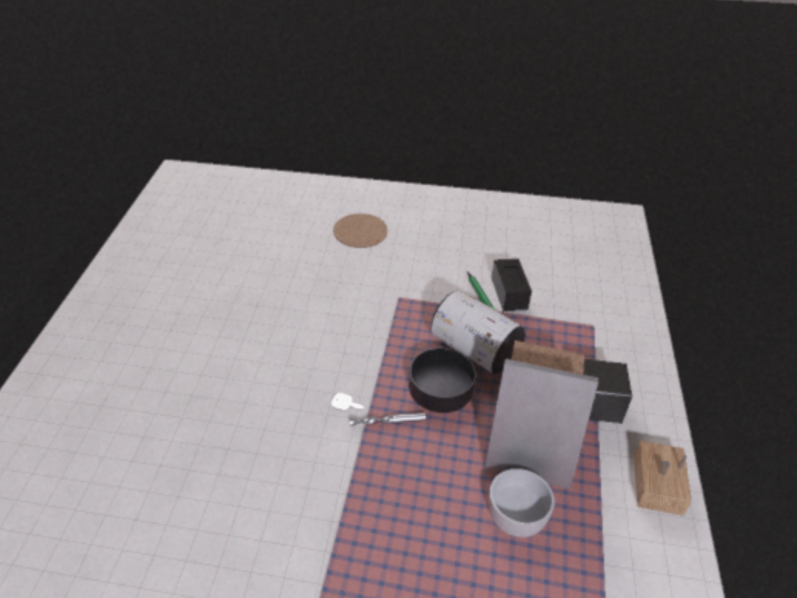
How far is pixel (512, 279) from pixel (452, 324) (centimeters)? About 16.1 cm.
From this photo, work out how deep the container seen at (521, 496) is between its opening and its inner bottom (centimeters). About 2.7 cm.
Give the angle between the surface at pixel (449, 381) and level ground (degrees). About 0 degrees.
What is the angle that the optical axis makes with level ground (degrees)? About 43 degrees.
